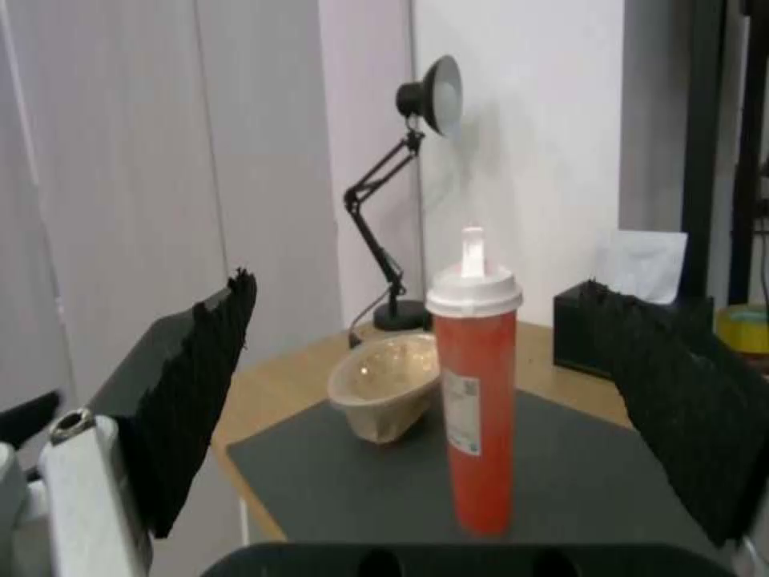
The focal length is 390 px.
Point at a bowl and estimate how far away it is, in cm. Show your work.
Position in the image: (380, 373)
Endpoints: (358, 346), (421, 415)
Span in the image = sqrt((421 - 358)^2 + (415 - 346)^2) = 93 px
Real span ≈ 13.3 cm
Depth = focal length * real span / span in the image = 390 * 13.3 / 93 = 55.8 cm
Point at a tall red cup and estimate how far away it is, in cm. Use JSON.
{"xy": [473, 297], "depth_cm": 33.5}
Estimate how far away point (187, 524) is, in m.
1.18
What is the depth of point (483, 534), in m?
0.38
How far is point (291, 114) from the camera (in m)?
1.27
